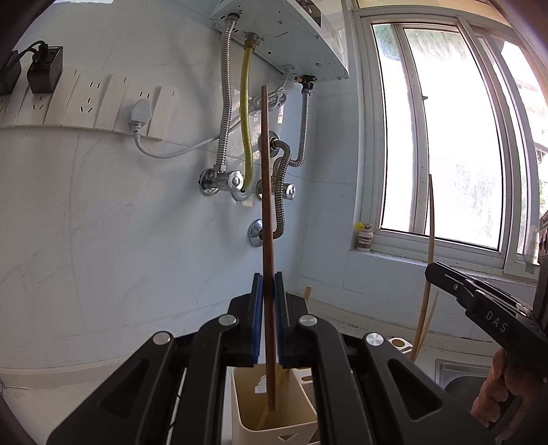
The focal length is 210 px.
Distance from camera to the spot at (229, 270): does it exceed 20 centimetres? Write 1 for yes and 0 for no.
1
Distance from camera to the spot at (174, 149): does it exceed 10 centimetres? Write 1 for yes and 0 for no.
1
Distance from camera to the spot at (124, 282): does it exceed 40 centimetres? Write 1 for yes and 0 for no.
0
